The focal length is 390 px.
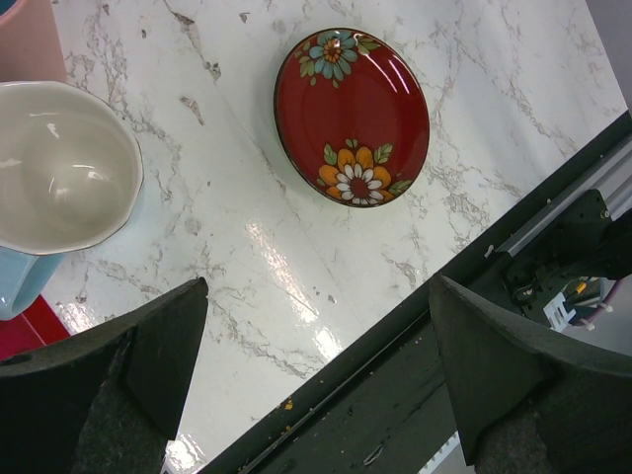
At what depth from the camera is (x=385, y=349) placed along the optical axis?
381mm

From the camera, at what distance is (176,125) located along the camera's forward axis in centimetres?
30.8

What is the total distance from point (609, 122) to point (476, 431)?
0.590 meters

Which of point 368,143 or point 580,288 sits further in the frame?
point 580,288

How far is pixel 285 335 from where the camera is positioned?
1.107 feet

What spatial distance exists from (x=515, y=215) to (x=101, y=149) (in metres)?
0.434

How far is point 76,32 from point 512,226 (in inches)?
18.44

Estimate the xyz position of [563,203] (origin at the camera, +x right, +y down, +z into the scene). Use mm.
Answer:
(303, -43, 482)

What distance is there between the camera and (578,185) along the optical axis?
50.0 cm

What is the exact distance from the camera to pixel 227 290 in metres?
0.319

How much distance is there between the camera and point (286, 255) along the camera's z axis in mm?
340

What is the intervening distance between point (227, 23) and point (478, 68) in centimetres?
28.1

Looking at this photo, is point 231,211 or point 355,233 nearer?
point 231,211

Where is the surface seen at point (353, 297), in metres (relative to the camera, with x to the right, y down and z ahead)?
(0.029, 0.056, 0.364)

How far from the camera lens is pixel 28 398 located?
0.060 meters

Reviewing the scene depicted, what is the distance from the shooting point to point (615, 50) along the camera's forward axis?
0.541 meters

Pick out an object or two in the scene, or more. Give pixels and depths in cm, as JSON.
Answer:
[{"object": "pink cup", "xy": [25, 40], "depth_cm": 18.7}, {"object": "light blue handled mug", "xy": [59, 168], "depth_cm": 27.5}]

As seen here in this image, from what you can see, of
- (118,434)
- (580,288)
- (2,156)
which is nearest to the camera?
(118,434)
